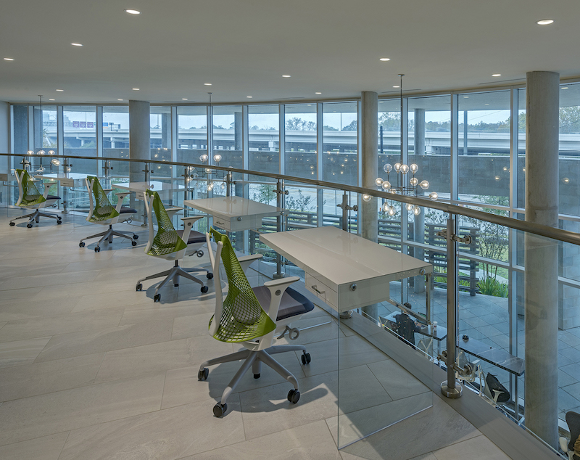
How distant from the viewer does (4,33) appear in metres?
5.19

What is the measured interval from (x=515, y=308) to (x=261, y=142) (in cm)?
1177

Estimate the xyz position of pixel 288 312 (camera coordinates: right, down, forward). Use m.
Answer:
(-0.01, 0.45, 2.39)

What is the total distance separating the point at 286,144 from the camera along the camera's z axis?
12.9 metres

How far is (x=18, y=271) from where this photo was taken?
4.72m

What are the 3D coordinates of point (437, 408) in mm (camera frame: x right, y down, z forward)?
(763, 924, 2262)

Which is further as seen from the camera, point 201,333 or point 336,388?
point 201,333

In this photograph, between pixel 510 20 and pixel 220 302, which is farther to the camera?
pixel 510 20

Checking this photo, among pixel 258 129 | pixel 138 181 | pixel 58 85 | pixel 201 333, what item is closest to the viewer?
pixel 201 333

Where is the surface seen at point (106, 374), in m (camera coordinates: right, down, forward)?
(-1.12, 0.88, 2.67)

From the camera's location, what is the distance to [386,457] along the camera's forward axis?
1.95 metres

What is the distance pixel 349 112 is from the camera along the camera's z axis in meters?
11.8

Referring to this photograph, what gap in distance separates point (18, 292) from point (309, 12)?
3.85 metres

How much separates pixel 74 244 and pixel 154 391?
13.9ft

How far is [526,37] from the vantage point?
5164 millimetres

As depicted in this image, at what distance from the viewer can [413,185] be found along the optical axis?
31.5 ft

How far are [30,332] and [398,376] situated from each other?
2.63m

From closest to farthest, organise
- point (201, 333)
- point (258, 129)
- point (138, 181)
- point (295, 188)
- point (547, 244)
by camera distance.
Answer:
point (547, 244) → point (201, 333) → point (295, 188) → point (138, 181) → point (258, 129)

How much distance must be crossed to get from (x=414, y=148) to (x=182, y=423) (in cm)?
979

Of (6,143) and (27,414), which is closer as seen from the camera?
(27,414)

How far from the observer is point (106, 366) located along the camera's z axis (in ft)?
9.05

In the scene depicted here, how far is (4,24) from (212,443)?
510 cm

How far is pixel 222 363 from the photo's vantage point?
2793 millimetres
